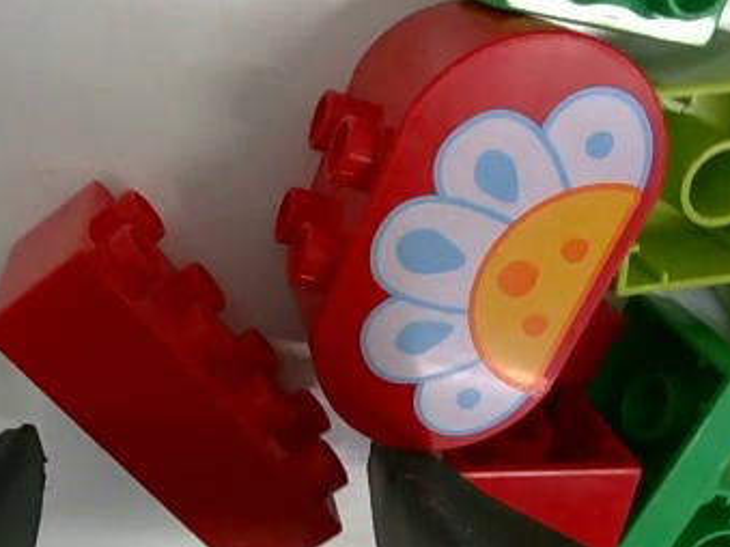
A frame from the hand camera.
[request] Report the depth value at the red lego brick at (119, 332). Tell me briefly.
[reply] In camera coordinates, the red lego brick at (119, 332) has a depth of 11.9 cm.
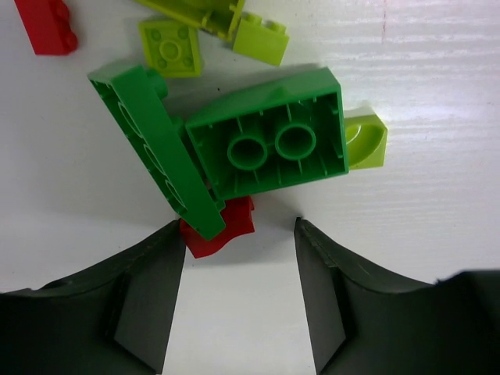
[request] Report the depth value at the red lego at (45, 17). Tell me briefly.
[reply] In camera coordinates, the red lego at (45, 17) has a depth of 9.0 cm.
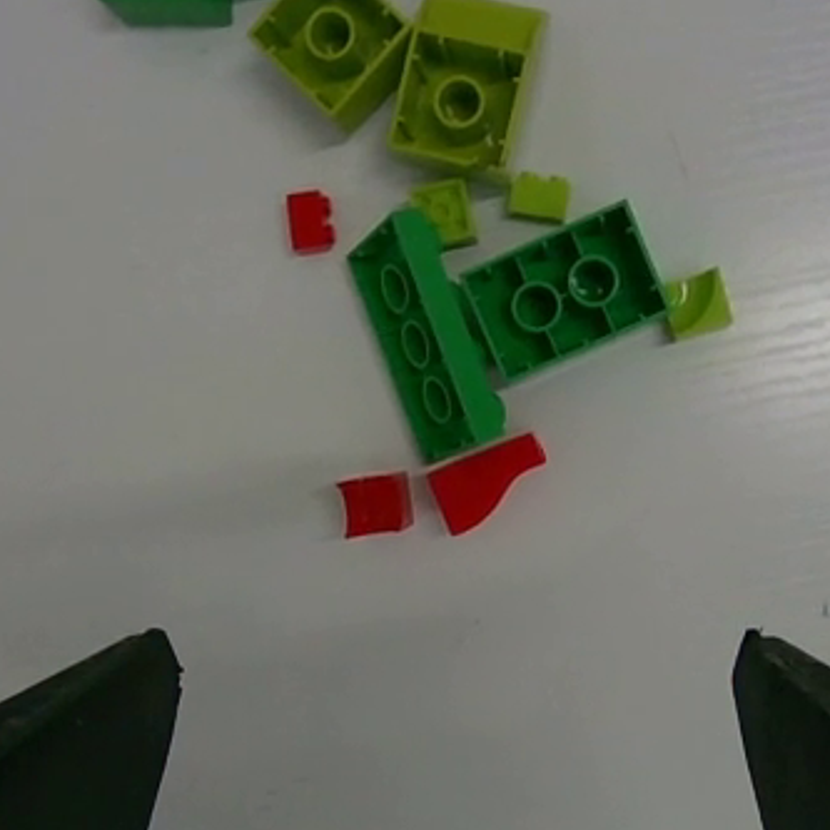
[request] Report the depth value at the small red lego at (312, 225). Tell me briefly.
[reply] In camera coordinates, the small red lego at (312, 225) has a depth of 27.4 cm.
